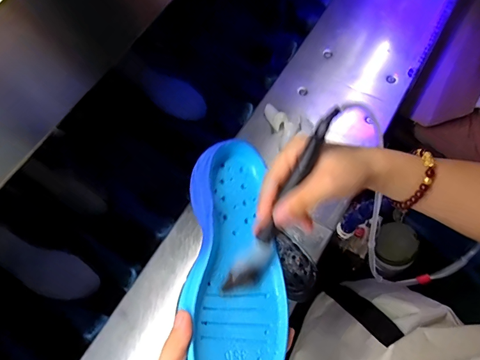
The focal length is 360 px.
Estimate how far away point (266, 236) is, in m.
0.285
